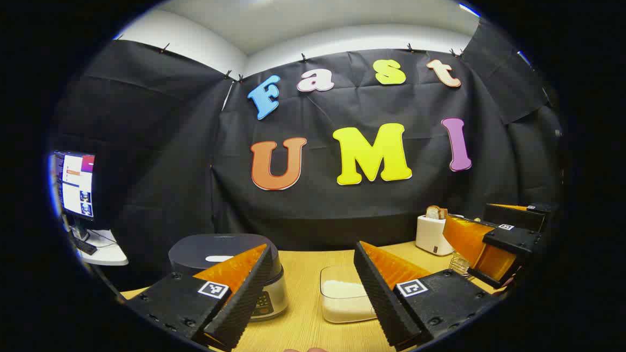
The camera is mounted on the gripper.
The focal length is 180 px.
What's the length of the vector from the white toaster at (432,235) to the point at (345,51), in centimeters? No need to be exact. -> 120 centimeters
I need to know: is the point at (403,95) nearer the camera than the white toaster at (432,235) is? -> nope
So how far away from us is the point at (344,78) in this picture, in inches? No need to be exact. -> 31 inches
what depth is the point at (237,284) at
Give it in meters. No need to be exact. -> 0.08 meters
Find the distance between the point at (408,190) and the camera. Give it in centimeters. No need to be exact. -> 62 centimeters
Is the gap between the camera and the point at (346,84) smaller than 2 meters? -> yep
